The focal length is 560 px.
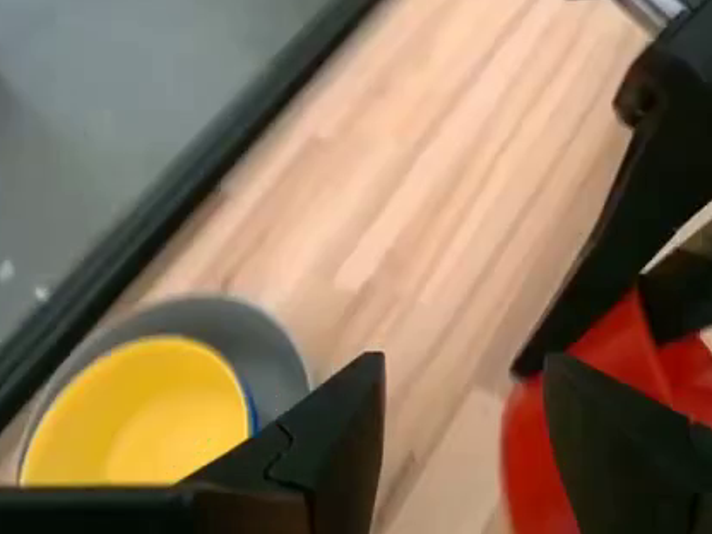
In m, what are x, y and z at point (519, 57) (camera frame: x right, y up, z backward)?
(0.139, 0.178, -0.463)

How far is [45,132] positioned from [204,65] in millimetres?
600

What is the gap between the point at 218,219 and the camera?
1.456ft

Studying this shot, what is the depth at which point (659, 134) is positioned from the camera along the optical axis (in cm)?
10.5

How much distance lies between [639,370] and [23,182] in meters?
2.20

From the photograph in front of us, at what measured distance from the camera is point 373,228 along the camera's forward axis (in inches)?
15.85

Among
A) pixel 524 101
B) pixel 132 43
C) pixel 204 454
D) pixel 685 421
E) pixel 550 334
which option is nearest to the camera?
pixel 685 421

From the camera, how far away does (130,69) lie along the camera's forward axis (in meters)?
2.17

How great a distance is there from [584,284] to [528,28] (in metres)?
0.43

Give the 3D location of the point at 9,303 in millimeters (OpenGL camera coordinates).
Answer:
(-978, -107, -1678)

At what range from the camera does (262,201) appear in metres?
0.44

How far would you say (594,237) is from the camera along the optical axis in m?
0.12

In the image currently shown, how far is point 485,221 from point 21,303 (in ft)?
5.42

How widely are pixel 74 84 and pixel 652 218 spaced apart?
245.9cm

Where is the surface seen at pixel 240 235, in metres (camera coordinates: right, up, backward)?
(-0.085, 0.023, -0.430)

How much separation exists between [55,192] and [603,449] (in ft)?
6.86

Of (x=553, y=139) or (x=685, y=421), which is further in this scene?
(x=553, y=139)

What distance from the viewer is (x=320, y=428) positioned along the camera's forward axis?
7.4cm

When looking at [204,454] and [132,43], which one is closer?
[204,454]

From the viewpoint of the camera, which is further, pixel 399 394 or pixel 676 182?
pixel 399 394

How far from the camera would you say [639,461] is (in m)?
0.06

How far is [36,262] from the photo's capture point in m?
1.74

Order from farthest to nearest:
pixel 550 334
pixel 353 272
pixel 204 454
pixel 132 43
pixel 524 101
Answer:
1. pixel 132 43
2. pixel 524 101
3. pixel 353 272
4. pixel 204 454
5. pixel 550 334
